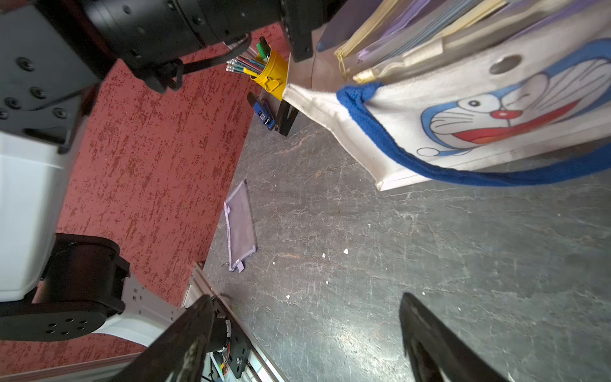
After going 0.075 m forward, am I still short of the bag @ 461,117?
a) No
b) Yes
-> b
Looking at the gripper, is the bag @ 461,117 off to its left or its right?
a) right
b) left
-> a
